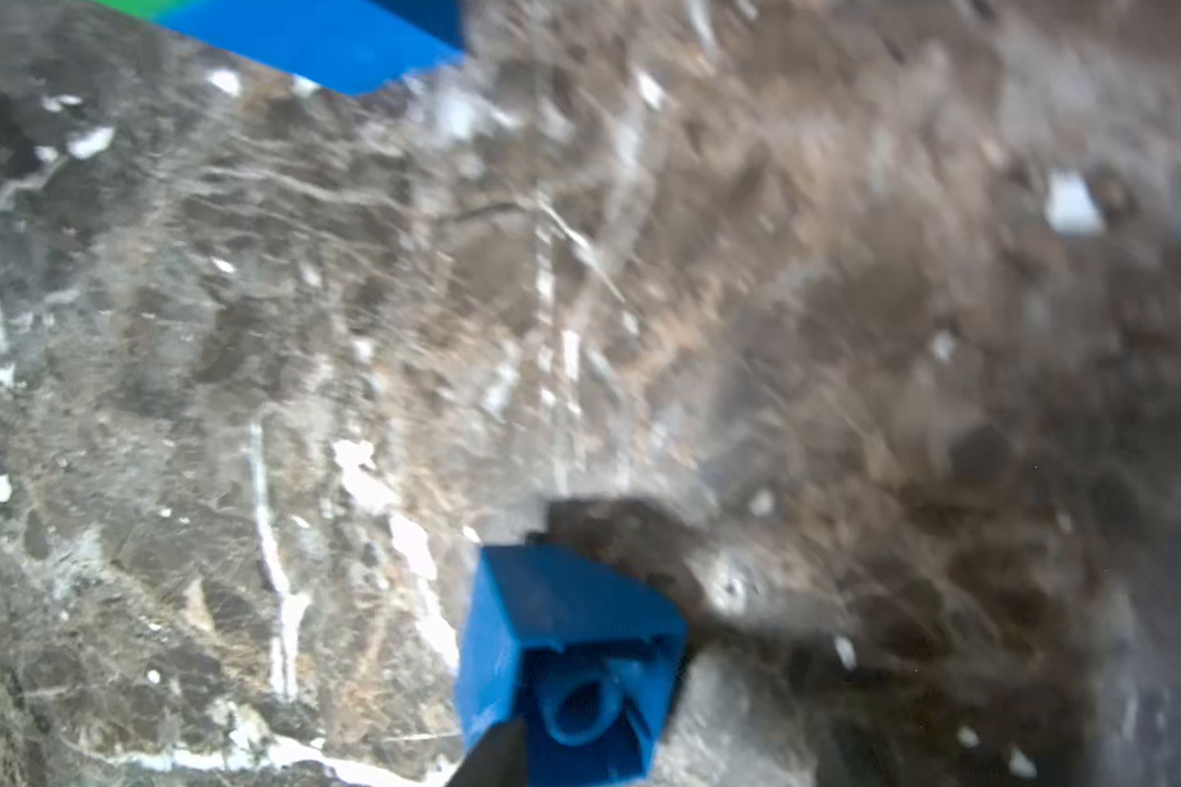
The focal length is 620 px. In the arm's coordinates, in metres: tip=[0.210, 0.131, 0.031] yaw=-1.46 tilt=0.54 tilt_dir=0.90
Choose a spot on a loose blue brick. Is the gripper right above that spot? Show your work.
Loose blue brick: at (569, 658)
Where the gripper would land: (711, 673)
Gap right in the image ≈ -0.020 m
Gap up in the image ≈ 0.006 m
Image right, in the arm's axes = (cos(yaw), sin(yaw)) = (cos(-1.46), sin(-1.46)) = (0.111, -0.994)
Image up, in the arm's axes = (-sin(yaw), cos(yaw)) = (0.994, 0.111)
Move = gap right × image right + gap up × image up = -0.020 × (0.111, -0.994) + 0.006 × (0.994, 0.111) = (0.004, 0.021) m
New position = tip + move = (0.210, 0.131) + (0.004, 0.021) = (0.214, 0.152) m
Distance to move = √(0.004² + 0.021²) = 0.021 m
Lined up (within 0.02 m)? 0.021 ≥ 0.02, so no
